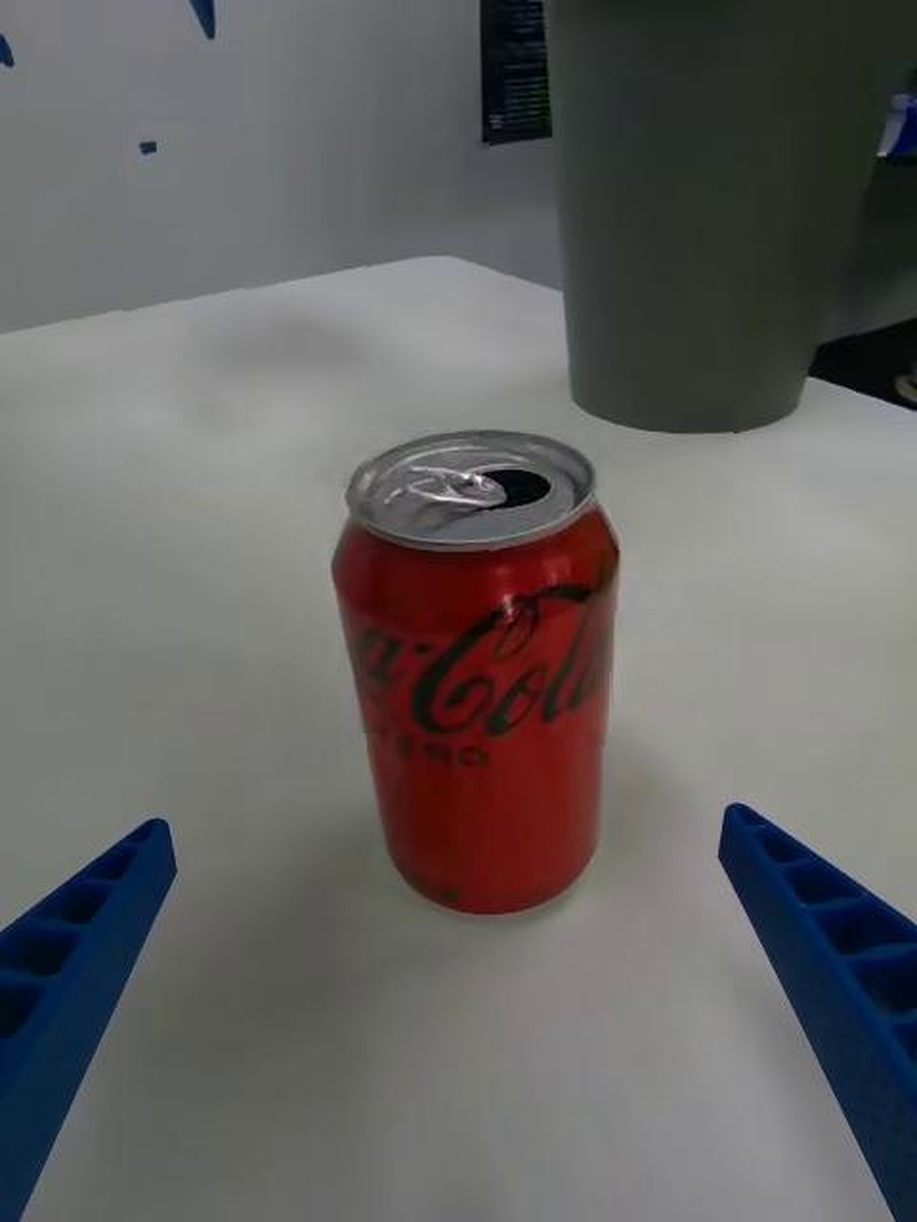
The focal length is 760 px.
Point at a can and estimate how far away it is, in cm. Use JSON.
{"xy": [480, 669], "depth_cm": 15.6}
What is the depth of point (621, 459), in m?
0.457
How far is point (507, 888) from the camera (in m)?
0.206
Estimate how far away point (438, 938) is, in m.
0.209
